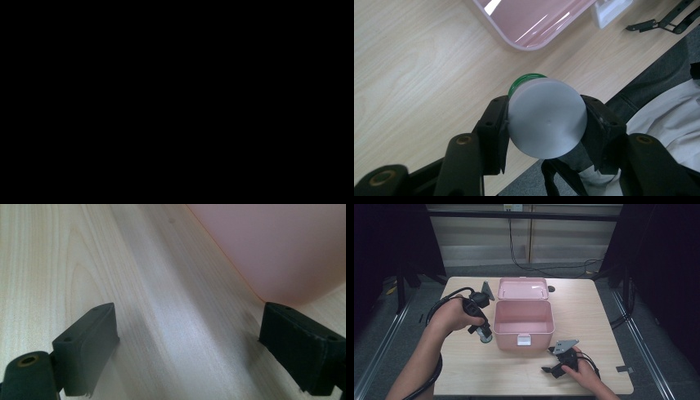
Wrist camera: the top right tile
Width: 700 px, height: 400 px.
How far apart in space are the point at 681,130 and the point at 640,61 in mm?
200

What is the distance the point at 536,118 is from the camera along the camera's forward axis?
89 mm

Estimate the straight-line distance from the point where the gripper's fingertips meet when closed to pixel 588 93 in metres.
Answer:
0.217

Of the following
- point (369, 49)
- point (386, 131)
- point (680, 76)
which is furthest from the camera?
point (680, 76)

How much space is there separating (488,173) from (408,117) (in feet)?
0.780

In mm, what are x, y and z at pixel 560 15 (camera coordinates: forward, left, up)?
(266, -51, 125)

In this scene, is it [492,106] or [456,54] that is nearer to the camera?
[492,106]

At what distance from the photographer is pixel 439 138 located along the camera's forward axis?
274 millimetres

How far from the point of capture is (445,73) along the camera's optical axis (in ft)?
0.835

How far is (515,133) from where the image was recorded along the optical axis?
9.0cm

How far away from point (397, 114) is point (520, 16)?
0.228 meters

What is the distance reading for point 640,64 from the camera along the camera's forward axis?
314 mm

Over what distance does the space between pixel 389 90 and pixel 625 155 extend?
0.292 m

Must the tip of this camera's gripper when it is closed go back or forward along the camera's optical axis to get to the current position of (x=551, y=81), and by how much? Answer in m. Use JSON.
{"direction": "back", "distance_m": 0.026}

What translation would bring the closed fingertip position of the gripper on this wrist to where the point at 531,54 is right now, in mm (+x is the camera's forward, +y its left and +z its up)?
(160, 3, 75)

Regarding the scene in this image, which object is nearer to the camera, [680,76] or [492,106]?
[492,106]

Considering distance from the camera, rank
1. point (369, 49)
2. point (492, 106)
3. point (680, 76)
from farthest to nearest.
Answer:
point (680, 76)
point (369, 49)
point (492, 106)

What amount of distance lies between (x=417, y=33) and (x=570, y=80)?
0.235m

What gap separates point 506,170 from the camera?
1.015 ft

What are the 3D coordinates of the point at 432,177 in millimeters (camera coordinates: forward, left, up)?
(64, 35, -29)

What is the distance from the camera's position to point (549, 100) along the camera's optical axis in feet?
0.289

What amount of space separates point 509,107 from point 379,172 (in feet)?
0.177

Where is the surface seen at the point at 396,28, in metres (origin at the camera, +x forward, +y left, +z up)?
(0.231, 0.172, 0.091)

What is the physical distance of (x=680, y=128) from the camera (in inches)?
14.95

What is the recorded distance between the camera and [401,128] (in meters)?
0.259

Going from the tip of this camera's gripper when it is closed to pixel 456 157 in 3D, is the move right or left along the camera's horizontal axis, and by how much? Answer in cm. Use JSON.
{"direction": "left", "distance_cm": 3.4}

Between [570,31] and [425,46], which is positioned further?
[570,31]
